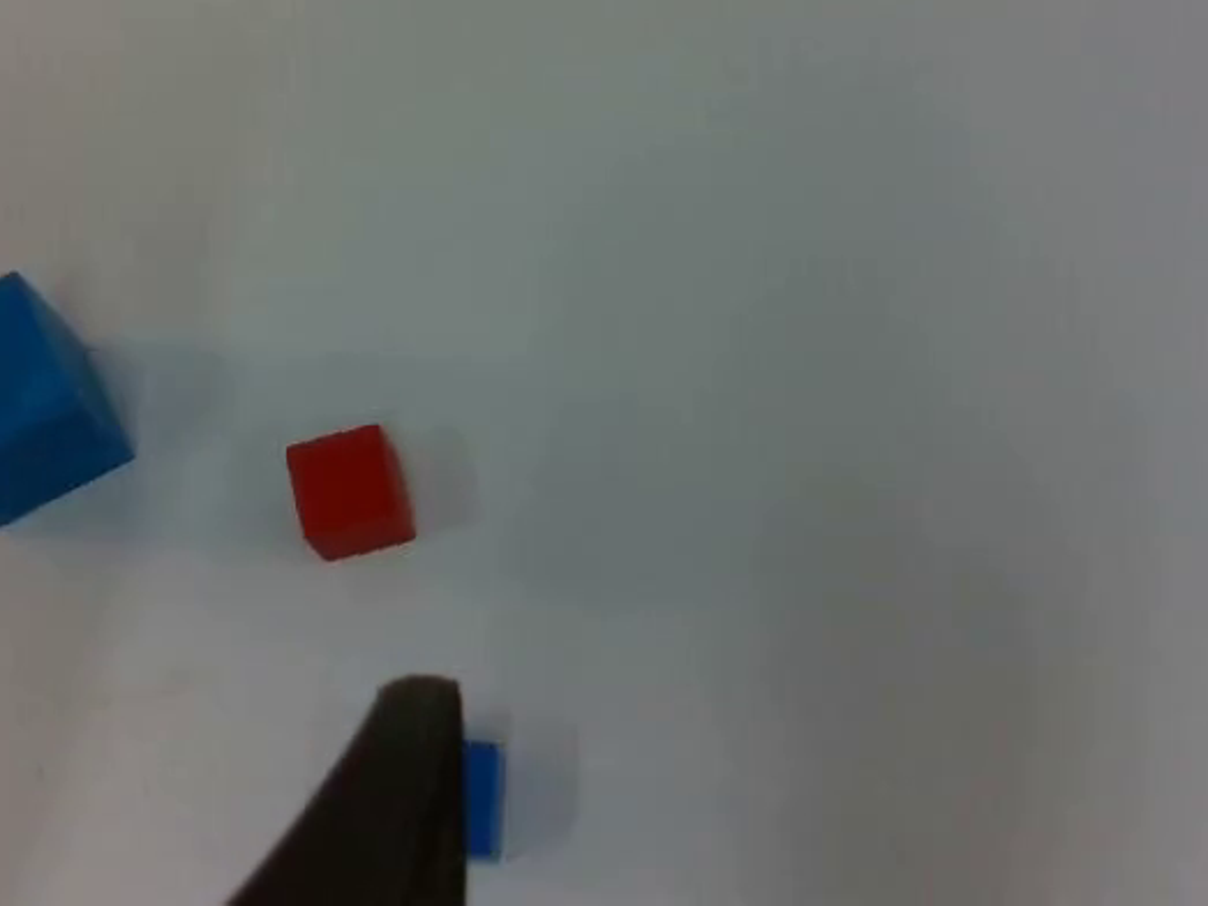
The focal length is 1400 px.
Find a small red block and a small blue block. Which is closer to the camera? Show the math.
Small red block: at (352, 493), depth ≈ 40.7 cm
Small blue block: at (486, 793), depth ≈ 36.9 cm
Comparison: 36.9 < 40.7
Closer to the camera: small blue block
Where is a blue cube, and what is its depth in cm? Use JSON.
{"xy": [1, 398], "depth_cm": 40.6}
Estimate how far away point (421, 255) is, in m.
0.470
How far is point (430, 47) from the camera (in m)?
0.506
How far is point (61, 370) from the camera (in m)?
0.408
